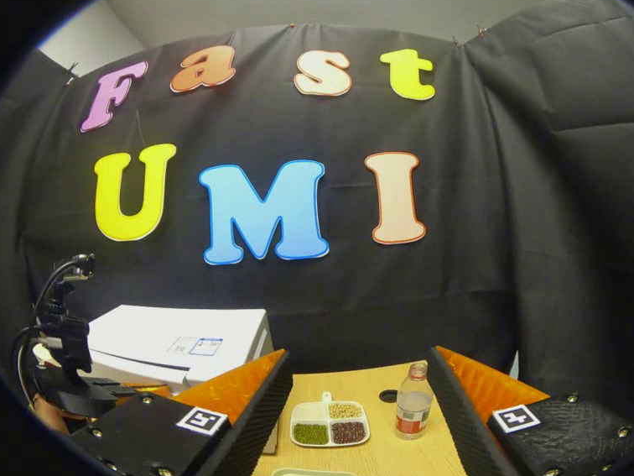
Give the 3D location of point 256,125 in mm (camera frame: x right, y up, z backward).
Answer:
(-191, 373, -718)

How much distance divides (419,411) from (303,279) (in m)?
0.50

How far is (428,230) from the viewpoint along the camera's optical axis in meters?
0.77

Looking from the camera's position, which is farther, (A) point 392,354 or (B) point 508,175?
(A) point 392,354

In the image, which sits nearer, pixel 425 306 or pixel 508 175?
pixel 508 175

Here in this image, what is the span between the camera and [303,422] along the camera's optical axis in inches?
17.54

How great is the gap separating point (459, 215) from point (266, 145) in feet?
2.10

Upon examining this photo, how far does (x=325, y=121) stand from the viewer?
73.7 centimetres

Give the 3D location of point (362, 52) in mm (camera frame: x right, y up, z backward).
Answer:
(128, 756, -734)

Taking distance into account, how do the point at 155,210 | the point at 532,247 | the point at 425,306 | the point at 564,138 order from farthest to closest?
the point at 425,306, the point at 155,210, the point at 532,247, the point at 564,138

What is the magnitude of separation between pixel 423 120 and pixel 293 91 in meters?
0.44

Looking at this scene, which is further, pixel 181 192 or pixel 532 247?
pixel 181 192

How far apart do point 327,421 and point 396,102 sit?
1.02 m

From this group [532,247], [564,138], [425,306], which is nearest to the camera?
[564,138]

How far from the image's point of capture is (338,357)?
0.75 metres

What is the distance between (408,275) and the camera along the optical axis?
2.518 feet

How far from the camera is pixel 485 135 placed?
2.261 feet

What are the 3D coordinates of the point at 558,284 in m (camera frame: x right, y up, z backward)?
(0.587, -0.131, -0.452)

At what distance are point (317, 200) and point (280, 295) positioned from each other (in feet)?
1.06

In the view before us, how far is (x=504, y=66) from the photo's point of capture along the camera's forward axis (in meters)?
0.53

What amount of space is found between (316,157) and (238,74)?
440 mm

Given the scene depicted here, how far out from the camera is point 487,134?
0.68m

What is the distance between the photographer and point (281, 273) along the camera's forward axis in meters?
0.74
